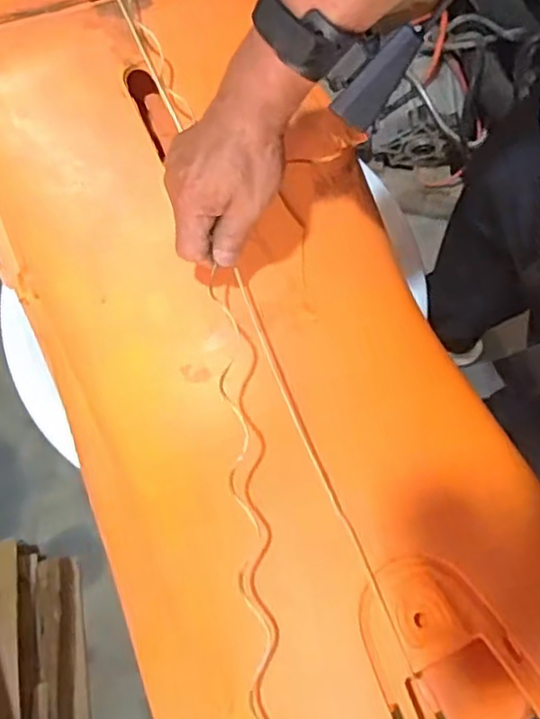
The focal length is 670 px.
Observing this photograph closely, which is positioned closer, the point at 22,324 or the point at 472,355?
the point at 22,324

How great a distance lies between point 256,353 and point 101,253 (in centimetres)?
14.9

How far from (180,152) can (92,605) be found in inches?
36.02

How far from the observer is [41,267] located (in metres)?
0.531

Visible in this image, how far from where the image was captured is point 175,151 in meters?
0.446

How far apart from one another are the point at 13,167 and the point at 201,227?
19.4 cm

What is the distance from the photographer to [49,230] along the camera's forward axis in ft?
1.730

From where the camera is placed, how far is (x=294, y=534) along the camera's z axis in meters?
0.490

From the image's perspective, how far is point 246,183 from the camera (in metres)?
0.429

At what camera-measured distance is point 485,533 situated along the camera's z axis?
49.8 cm

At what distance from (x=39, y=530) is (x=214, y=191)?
90.1 cm

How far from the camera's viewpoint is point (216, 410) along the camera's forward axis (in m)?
0.518

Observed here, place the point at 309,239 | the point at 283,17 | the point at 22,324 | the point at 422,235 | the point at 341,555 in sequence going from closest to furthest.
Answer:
1. the point at 283,17
2. the point at 341,555
3. the point at 309,239
4. the point at 22,324
5. the point at 422,235

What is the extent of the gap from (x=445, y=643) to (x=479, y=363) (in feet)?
2.849

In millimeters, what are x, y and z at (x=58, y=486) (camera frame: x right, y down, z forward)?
(-369, 213, 1187)

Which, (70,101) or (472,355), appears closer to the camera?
(70,101)

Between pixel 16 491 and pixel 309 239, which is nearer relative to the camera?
pixel 309 239

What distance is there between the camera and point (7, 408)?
1.233m

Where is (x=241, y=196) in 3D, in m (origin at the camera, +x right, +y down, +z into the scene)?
(-0.019, -0.110, 0.435)

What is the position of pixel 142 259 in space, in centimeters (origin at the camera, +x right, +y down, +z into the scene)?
(-10.4, -8.2, 52.9)

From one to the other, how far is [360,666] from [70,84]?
467 millimetres

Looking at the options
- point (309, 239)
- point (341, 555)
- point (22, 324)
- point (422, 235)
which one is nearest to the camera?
point (341, 555)

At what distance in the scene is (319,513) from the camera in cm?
49.6
